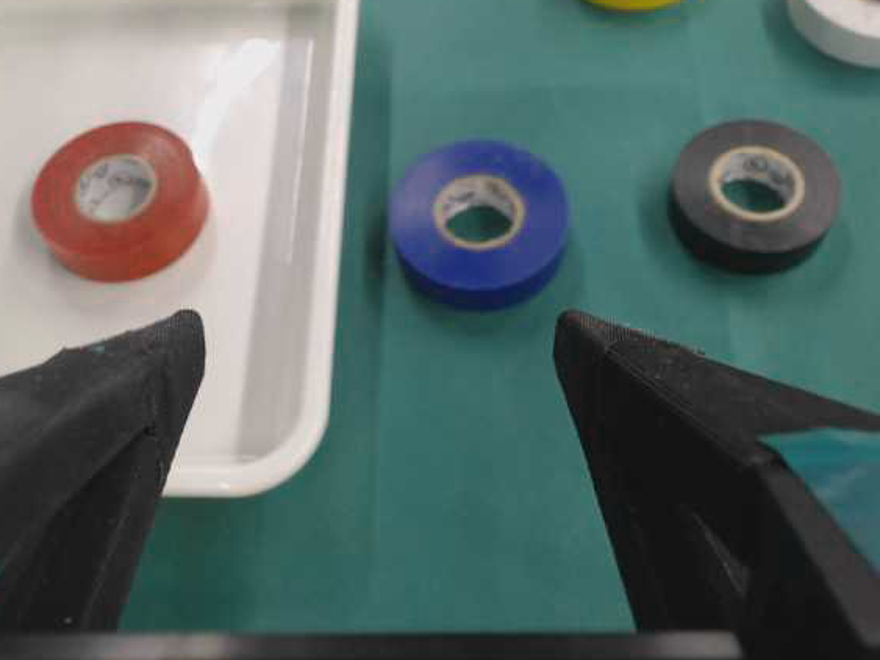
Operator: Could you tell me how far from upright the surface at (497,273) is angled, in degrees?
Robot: 89
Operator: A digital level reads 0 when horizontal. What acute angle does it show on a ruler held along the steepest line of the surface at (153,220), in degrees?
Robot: 9
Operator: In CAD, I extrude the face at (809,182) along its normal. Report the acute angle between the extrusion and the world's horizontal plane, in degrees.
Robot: 85
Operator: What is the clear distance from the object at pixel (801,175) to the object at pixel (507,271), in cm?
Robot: 4.2
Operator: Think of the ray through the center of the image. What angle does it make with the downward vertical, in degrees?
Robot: 28
